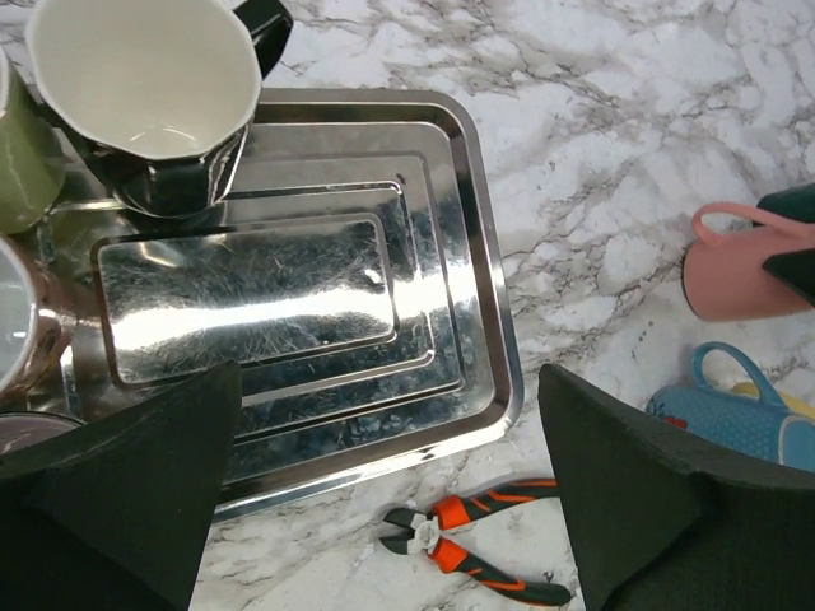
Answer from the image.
[request] The pink mug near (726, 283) never gets reached by a sideways scan starting at the image centre if the scan goes which way, right or left?
1: right
2: left
[reply] 2: left
[request] If this photo were rotated 360 degrees, which side would the pink mug be on, left or right?
1: right
2: left
[reply] 1: right
